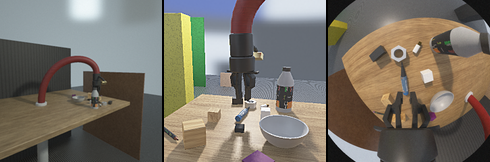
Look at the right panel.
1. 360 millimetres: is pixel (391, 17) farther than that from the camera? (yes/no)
yes
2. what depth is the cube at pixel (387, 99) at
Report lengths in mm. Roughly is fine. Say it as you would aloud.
one hundred eighty-six millimetres
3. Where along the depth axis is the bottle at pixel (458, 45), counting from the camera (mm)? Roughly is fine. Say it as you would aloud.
fifty-five millimetres
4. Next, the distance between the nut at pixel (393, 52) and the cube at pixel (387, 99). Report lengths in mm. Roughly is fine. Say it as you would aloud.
one hundred forty-seven millimetres
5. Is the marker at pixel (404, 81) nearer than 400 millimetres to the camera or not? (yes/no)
yes
